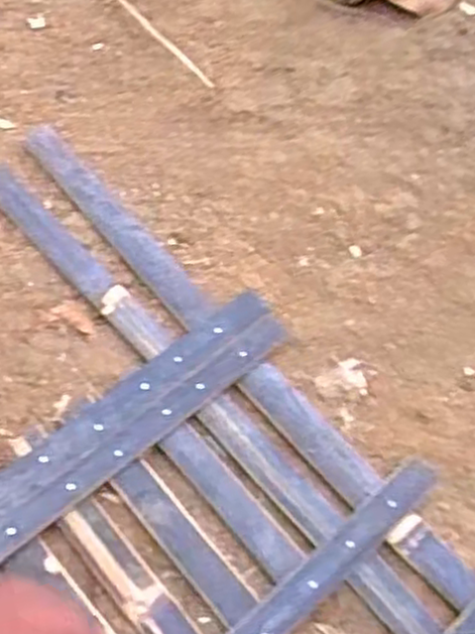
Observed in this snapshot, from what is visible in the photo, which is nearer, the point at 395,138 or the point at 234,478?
the point at 234,478

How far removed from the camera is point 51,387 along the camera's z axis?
57.3 cm

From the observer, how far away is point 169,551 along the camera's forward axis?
527 millimetres

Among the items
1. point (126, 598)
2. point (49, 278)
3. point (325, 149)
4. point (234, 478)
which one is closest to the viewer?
point (126, 598)

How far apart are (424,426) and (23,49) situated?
21.10 inches

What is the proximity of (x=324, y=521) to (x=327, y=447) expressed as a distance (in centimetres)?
5.6

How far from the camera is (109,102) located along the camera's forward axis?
716mm

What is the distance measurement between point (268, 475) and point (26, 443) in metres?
0.179

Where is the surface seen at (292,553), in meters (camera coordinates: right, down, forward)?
(0.038, 0.166, 0.533)

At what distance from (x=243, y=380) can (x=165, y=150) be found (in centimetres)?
25.0

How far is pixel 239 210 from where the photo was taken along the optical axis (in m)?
0.675

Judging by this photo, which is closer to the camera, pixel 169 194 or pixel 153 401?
pixel 153 401

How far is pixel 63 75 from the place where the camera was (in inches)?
28.70

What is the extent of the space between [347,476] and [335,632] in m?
0.106

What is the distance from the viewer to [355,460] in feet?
1.884

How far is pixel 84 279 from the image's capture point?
2.006ft

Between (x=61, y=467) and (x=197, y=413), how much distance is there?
10.8 centimetres

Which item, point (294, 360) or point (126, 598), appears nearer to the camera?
point (126, 598)

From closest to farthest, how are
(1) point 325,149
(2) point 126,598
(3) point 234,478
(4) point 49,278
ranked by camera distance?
(2) point 126,598, (3) point 234,478, (4) point 49,278, (1) point 325,149

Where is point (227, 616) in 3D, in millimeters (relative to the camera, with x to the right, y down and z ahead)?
(-7, 201, 510)

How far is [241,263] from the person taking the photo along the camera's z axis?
0.649 m

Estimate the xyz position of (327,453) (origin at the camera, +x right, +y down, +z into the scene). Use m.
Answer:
(0.067, 0.103, 0.571)

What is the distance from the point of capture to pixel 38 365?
581mm
